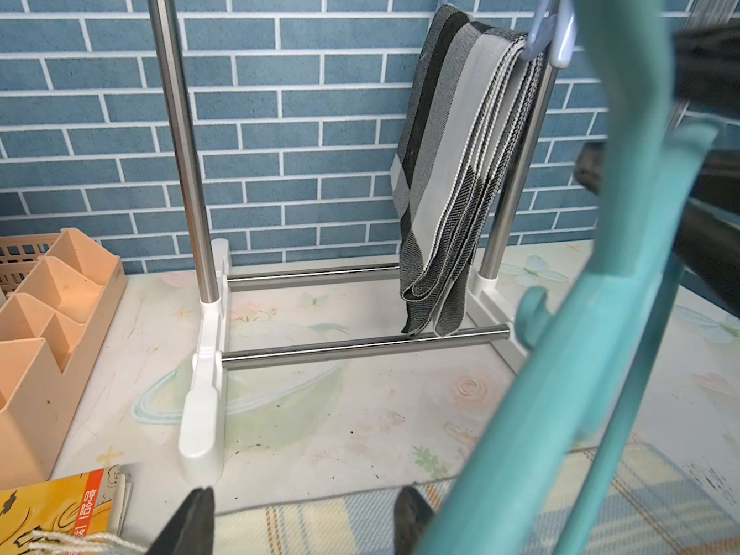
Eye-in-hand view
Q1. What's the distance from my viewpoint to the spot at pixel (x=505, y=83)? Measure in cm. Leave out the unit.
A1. 31.0

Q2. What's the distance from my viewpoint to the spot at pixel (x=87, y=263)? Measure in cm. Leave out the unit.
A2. 48.6

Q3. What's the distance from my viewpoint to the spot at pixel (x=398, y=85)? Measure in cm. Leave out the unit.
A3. 57.8

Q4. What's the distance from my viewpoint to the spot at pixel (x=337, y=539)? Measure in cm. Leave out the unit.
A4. 27.0

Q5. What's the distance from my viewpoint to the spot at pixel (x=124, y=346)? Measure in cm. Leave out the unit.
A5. 41.4

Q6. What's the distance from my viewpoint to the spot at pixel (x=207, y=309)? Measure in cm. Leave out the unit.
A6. 42.3

